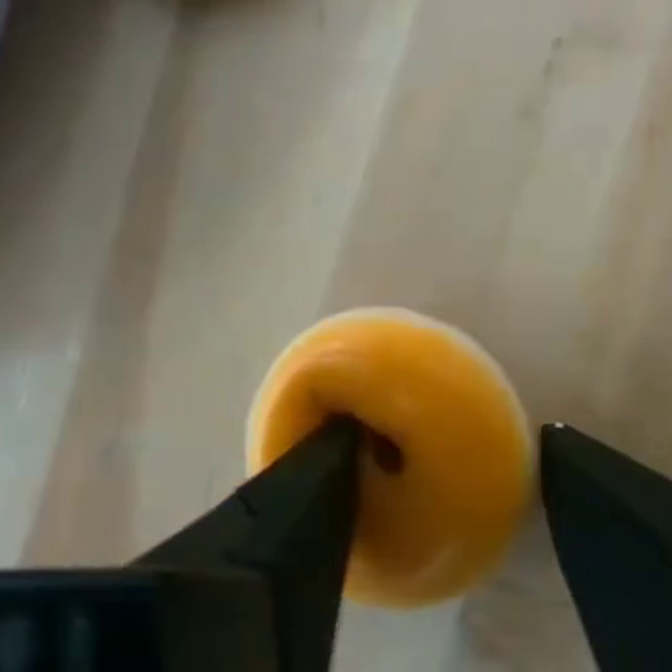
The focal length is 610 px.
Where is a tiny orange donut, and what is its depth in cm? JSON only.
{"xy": [381, 364], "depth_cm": 9.5}
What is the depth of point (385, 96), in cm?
11.0
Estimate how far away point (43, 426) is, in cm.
12.6
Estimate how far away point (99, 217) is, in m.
0.120
